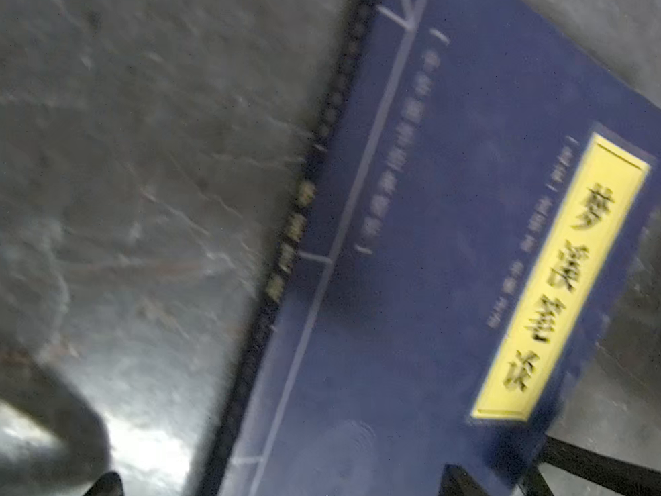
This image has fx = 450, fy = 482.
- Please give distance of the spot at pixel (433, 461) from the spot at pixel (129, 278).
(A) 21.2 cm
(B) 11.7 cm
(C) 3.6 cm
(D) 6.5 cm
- (B) 11.7 cm
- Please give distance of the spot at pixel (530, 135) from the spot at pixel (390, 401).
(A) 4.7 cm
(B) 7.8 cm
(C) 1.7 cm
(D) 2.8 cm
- (B) 7.8 cm
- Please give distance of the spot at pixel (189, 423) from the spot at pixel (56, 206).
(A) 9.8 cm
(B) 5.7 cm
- (B) 5.7 cm
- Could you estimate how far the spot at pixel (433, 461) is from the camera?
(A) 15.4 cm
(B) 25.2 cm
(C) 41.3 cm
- (A) 15.4 cm
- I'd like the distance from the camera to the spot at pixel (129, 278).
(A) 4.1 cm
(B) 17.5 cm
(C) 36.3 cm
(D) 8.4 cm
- (D) 8.4 cm
